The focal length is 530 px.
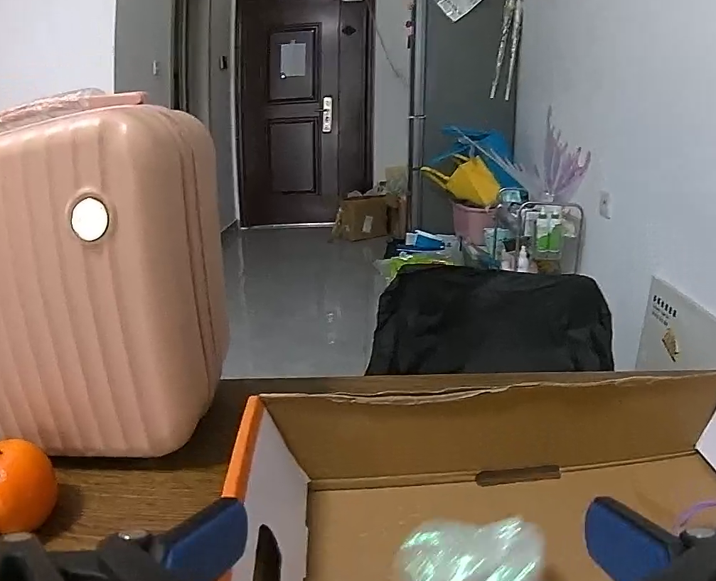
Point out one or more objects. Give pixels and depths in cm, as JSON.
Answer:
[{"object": "orange", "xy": [13, 485], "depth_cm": 26.0}, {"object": "desk", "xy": [138, 487], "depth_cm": 32.2}, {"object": "open cardboard box", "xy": [493, 427], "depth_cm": 30.9}]

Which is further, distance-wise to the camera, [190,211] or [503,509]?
[190,211]

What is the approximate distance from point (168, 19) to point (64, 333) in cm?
319.5

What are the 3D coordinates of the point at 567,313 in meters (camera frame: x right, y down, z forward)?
(0.439, 0.041, 1.060)

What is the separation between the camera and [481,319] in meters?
1.109

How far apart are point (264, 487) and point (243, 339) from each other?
231.1 cm

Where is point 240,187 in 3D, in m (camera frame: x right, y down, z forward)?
(-1.047, -0.928, 4.616)

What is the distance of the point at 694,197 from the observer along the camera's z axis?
3.674 feet

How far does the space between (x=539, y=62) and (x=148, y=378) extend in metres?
2.477

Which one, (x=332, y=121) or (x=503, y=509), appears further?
(x=332, y=121)

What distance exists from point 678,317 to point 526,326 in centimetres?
45.3

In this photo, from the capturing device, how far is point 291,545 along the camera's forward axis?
0.808 ft

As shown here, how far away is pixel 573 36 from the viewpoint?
6.032ft

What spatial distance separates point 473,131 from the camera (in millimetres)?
2483

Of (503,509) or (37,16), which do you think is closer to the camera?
(503,509)

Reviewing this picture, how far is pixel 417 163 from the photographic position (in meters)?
2.818

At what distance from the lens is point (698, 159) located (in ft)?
3.580

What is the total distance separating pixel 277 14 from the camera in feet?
13.516
